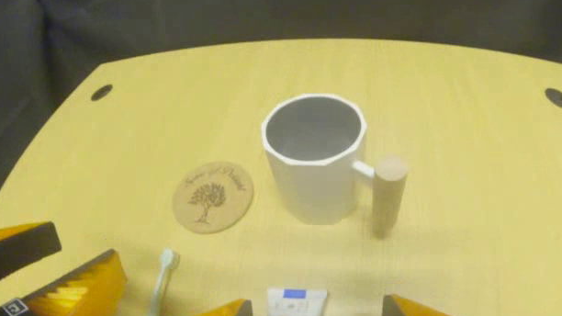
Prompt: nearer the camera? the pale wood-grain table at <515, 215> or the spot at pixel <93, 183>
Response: The pale wood-grain table at <515, 215>

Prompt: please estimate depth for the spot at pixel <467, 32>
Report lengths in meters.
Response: 0.436 meters

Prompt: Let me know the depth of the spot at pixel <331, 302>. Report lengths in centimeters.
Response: 22.5 centimeters

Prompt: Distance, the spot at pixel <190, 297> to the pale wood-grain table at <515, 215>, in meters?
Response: 0.343 meters

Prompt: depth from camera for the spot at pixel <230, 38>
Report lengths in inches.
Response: 23.7 inches

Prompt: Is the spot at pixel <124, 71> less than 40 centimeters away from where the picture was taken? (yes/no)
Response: No

